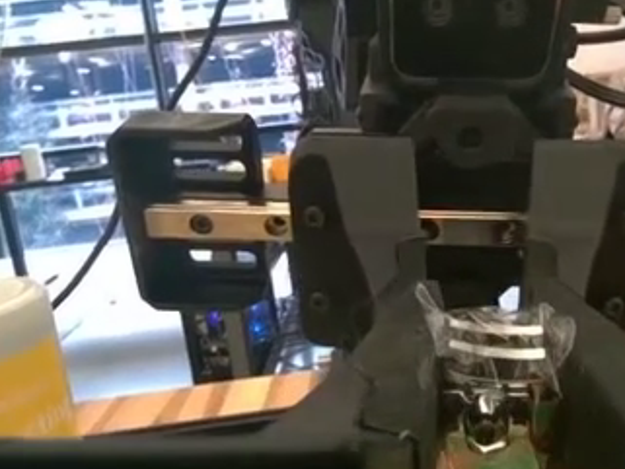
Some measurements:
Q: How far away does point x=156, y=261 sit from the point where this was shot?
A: Roughly 18.4 centimeters.
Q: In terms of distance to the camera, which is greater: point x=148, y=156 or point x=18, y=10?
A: Point x=18, y=10.
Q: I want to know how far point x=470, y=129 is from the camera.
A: Roughly 15.7 centimeters.
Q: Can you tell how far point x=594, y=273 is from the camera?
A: Roughly 13.9 centimeters.
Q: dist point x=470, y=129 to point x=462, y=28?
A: Roughly 2.6 centimeters.
